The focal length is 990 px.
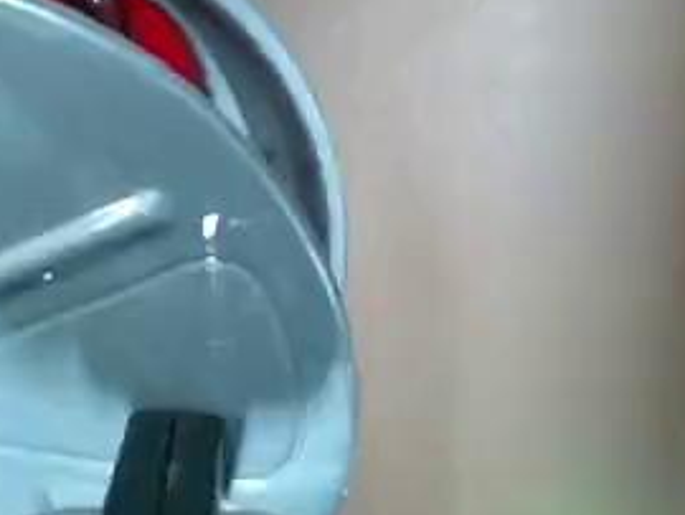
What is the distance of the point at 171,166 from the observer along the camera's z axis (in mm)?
146

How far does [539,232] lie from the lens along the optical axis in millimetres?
523

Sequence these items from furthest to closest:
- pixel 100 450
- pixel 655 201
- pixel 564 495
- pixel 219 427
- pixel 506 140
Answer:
pixel 564 495 → pixel 655 201 → pixel 506 140 → pixel 100 450 → pixel 219 427

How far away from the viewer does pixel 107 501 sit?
12.5 cm

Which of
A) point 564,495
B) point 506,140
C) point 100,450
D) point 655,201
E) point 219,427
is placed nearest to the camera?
point 219,427

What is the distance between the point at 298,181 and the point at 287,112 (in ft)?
0.048

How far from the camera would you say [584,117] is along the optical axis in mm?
508

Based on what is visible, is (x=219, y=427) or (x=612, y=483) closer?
(x=219, y=427)

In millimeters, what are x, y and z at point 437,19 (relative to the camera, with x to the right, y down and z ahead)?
(43, -109, 447)

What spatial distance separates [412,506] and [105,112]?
17.61 inches

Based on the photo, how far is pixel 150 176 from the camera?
147 millimetres

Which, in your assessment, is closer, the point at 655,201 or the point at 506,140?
the point at 506,140

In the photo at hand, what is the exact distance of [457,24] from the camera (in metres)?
0.454

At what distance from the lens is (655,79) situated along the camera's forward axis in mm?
521

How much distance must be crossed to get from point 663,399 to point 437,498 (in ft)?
0.509

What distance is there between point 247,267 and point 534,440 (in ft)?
1.478

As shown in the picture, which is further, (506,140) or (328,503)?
(506,140)

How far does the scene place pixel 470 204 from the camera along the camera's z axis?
0.496 metres

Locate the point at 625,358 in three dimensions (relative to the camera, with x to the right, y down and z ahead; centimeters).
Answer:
(15.8, 5.5, 58.8)

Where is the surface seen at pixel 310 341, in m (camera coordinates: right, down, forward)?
(-0.005, 0.013, 0.161)

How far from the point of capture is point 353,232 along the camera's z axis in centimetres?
47.1

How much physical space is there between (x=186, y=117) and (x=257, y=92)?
0.114ft

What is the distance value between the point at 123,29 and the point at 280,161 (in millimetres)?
38
